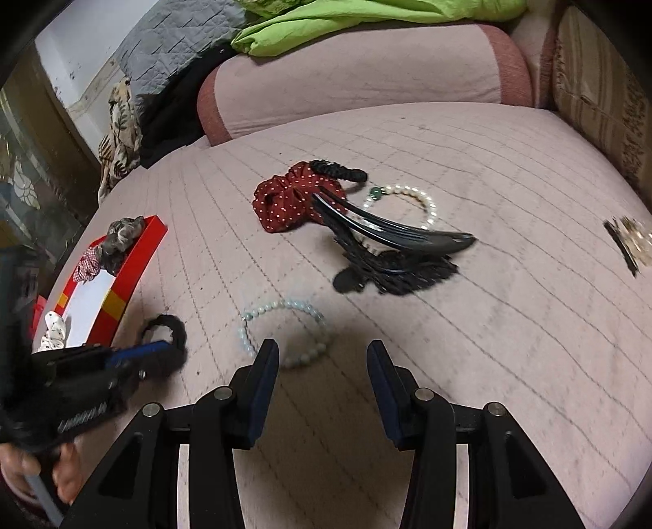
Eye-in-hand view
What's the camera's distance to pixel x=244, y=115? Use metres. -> 0.458 m.
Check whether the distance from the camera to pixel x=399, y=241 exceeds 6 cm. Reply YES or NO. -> YES.
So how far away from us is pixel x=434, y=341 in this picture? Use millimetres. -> 130 mm.
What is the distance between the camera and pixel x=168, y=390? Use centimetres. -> 15.4 cm.
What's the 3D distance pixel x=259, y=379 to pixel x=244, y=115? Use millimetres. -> 576 mm.
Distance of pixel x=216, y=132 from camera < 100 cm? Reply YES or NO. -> YES.
